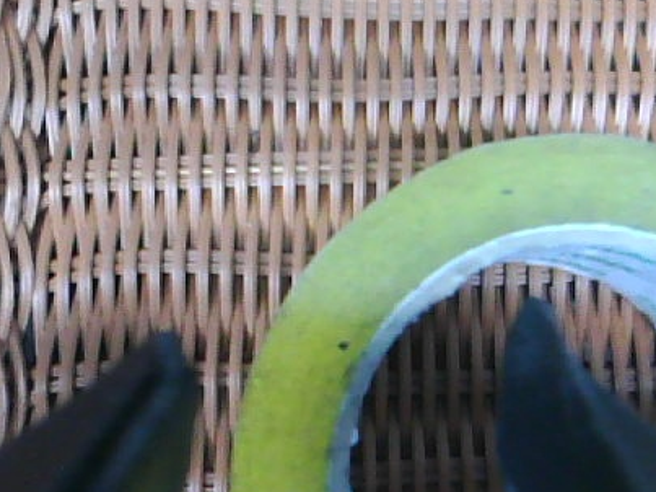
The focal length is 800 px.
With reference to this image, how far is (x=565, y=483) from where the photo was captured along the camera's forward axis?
98mm

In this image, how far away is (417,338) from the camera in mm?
182

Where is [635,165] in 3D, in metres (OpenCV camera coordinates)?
(0.050, -0.013, 0.129)

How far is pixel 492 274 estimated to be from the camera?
181mm

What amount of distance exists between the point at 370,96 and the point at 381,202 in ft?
0.205

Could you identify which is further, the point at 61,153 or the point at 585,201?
the point at 61,153

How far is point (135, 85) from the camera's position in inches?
7.39

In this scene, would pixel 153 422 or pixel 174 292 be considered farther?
pixel 174 292

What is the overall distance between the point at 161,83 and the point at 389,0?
5.8 centimetres

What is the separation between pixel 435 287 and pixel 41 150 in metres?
0.105

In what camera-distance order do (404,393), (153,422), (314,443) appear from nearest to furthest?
(153,422) → (314,443) → (404,393)

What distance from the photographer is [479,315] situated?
0.595 feet

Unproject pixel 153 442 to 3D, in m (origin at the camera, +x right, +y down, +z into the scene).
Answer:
(-0.021, 0.023, 0.098)

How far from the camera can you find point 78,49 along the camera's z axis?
0.620ft

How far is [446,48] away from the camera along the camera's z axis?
18.8 cm

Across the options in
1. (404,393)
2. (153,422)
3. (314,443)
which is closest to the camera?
(153,422)

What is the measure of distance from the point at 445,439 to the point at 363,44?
3.67 inches

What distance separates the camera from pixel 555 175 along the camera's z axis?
0.421 feet

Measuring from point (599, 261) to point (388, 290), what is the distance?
50 mm

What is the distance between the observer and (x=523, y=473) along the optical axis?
114 millimetres

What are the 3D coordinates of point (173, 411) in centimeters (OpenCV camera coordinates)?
(-2.0, 2.1, 10.4)

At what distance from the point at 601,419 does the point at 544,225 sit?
4.4 centimetres

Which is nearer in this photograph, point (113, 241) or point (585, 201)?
point (585, 201)
